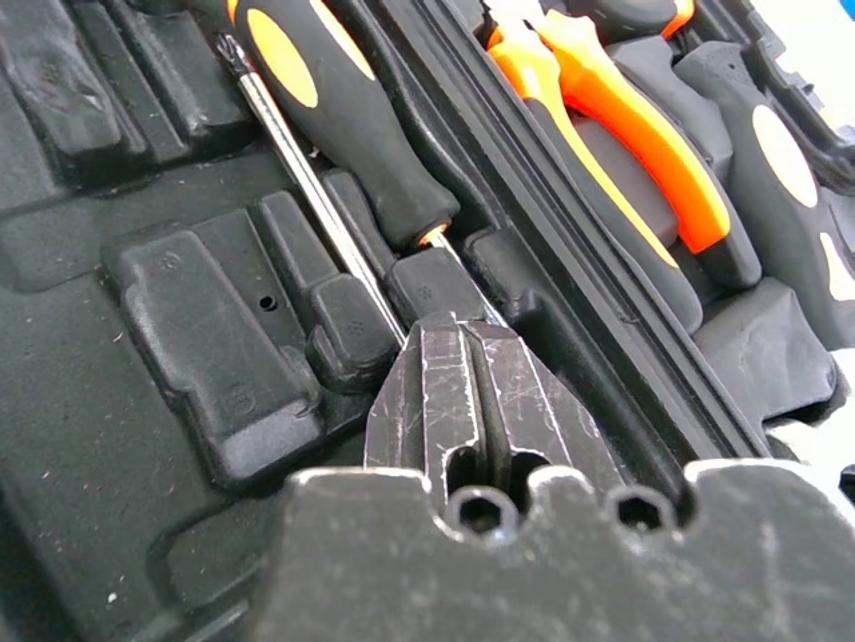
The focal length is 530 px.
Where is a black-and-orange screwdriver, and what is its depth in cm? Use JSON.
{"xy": [318, 74], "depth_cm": 12.8}
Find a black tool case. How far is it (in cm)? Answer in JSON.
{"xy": [194, 355], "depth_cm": 9.6}
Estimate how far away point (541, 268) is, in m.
0.13
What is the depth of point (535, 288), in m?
0.13
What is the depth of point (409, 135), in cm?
13.7
